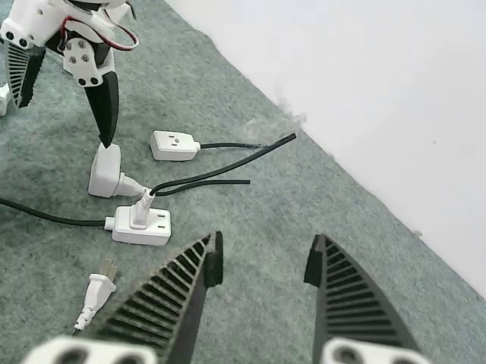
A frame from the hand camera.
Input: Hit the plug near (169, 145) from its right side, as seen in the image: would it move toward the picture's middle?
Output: no
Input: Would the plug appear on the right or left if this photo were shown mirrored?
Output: right
